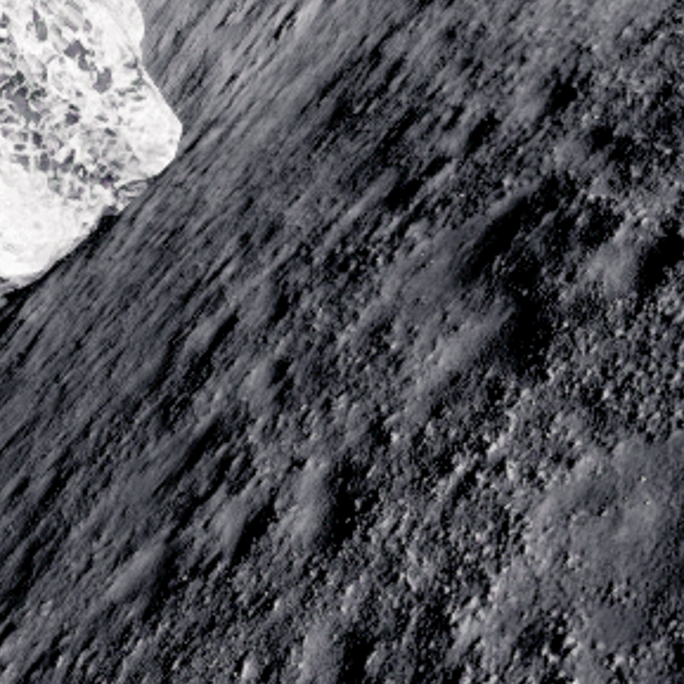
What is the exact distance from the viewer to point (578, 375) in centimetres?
595

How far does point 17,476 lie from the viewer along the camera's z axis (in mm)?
11404

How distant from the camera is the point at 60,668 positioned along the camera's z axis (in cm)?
709

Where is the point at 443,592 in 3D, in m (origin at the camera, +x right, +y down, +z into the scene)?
(0.70, 1.76, 5.13)

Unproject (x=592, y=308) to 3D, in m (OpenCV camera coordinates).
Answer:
(2.01, -0.22, 6.41)

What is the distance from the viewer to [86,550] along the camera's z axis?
8.45 meters

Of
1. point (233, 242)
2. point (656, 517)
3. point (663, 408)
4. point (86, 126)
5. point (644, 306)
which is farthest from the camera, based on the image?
point (86, 126)

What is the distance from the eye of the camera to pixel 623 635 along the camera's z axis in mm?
4213

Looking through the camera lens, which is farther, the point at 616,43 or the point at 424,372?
the point at 616,43

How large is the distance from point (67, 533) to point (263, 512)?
3488 mm

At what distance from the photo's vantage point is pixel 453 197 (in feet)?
30.2

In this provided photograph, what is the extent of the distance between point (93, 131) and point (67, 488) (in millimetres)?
9378

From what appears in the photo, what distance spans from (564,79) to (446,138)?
5.13ft

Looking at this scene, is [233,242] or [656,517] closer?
[656,517]

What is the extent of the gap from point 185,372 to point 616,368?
611 centimetres

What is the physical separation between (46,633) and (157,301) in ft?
21.0

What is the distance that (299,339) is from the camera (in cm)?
899

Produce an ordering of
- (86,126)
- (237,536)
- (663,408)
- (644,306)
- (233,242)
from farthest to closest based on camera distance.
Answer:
1. (86,126)
2. (233,242)
3. (237,536)
4. (644,306)
5. (663,408)

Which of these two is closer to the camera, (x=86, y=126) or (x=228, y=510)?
(x=228, y=510)

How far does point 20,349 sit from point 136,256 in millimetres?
3653

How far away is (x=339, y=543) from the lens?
20.0ft

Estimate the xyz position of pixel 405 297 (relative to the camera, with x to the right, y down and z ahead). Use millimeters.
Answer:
(650, -424, 8251)

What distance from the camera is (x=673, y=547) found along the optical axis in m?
4.45
